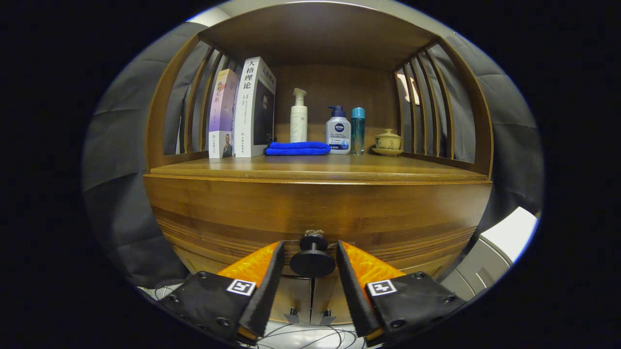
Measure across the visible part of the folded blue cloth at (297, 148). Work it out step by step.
Actual size ≈ 13.4 cm
Edges: (266, 148), (330, 148)
Size in pixels = 330 - 266 = 64 px
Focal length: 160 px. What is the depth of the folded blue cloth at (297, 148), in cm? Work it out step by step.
Depth = focal length * actual size / size in pixels = 160 * 13.4 / 64 = 33.5 cm
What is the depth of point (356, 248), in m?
0.12
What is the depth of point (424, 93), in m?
0.27
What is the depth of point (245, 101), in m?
0.25
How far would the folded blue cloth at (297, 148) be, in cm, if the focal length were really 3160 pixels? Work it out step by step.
Depth = focal length * actual size / size in pixels = 3160 * 13.4 / 64 = 661.6 cm
